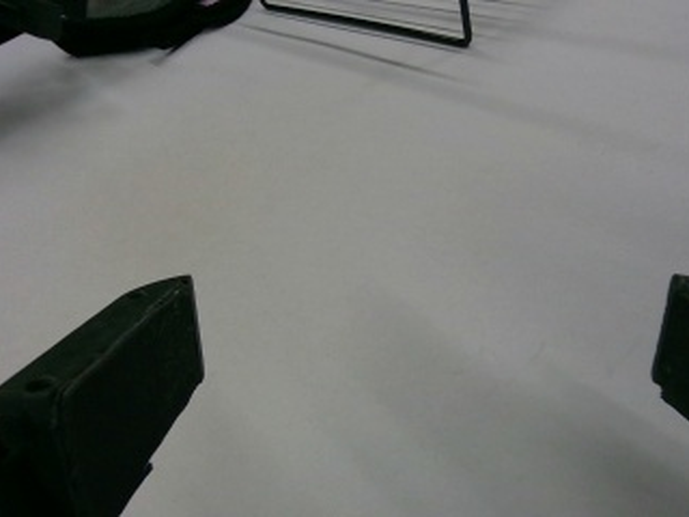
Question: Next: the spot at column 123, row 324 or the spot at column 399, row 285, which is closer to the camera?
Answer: spot at column 123, row 324

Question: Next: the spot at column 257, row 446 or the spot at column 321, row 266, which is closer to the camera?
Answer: spot at column 257, row 446

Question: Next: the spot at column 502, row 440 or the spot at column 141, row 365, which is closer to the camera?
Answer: spot at column 141, row 365

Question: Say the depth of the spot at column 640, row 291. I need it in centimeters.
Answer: 13.2

